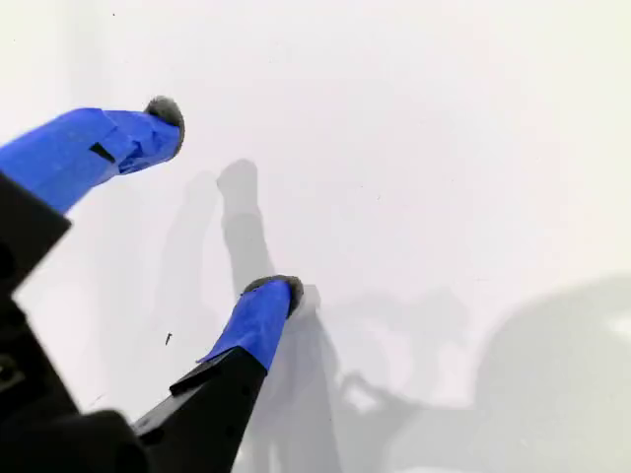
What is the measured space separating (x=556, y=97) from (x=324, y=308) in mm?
98

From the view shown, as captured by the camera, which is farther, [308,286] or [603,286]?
[308,286]

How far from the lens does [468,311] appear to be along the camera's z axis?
0.137 m

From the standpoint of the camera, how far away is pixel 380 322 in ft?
0.495

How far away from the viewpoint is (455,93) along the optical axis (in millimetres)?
140

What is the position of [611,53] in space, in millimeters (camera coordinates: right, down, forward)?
(77, -48, 117)

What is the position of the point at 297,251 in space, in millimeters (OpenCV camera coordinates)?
(-8, 6, 167)

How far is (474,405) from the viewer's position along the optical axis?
0.136 meters

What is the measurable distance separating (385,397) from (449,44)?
0.384 ft

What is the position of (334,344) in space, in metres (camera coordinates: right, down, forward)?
(0.006, 0.039, 0.159)

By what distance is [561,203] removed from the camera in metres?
0.124

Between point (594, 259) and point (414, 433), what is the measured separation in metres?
0.076

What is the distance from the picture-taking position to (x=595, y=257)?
120 millimetres

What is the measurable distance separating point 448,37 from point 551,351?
100 mm

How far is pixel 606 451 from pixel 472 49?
0.396ft

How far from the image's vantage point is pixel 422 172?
145mm

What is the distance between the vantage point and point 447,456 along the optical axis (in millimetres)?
140

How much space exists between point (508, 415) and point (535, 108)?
90 millimetres

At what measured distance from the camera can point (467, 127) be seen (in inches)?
5.43
